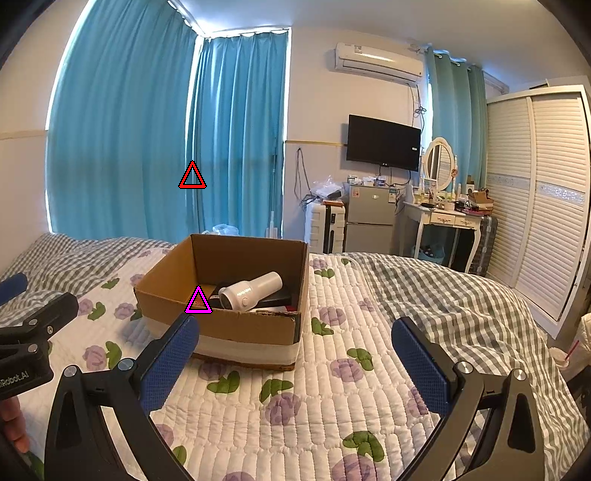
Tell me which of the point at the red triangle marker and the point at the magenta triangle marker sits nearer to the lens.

The point at the magenta triangle marker

